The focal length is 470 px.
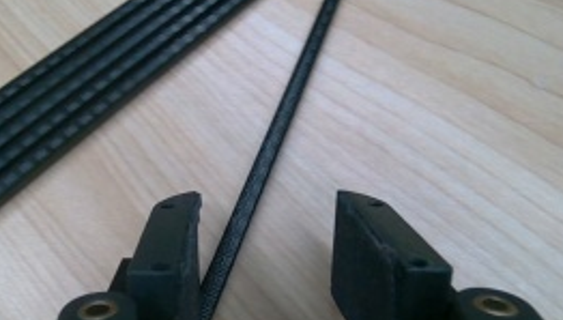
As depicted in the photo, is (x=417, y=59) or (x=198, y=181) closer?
(x=198, y=181)

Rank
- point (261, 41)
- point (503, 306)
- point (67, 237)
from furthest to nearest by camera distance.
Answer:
1. point (261, 41)
2. point (67, 237)
3. point (503, 306)

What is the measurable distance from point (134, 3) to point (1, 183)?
6.6 centimetres

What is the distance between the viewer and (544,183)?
126 millimetres

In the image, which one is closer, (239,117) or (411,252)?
(411,252)

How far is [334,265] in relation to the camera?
107mm

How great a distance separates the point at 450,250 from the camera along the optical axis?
0.381 feet

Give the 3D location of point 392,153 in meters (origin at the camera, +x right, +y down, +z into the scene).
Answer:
(0.028, -0.001, 0.127)

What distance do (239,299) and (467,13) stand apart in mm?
108

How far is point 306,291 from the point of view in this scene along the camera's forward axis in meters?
0.109

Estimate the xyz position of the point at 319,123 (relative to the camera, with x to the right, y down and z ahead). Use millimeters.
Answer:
(10, -10, 129)

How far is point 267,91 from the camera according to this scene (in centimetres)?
13.3

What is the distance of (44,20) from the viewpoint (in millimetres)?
139

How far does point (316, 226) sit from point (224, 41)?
6.2 centimetres

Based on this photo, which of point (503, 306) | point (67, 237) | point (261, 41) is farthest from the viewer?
point (261, 41)

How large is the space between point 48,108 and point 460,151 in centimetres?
11.0

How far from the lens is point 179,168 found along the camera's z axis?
0.395 feet

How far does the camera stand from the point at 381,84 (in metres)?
0.136

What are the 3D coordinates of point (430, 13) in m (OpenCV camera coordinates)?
(0.044, -0.043, 0.149)

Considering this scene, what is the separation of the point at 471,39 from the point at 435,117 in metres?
0.030

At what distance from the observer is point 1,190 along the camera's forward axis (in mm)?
111

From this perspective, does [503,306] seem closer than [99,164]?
Yes
